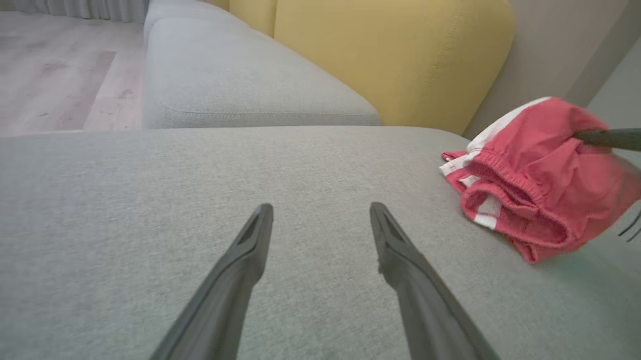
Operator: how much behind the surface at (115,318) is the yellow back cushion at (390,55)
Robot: 566 mm
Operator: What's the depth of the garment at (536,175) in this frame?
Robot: 229 mm
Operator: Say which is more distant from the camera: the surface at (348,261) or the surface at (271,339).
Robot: The surface at (348,261)
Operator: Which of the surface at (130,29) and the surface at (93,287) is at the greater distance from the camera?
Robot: The surface at (130,29)
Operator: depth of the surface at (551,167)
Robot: 220 mm
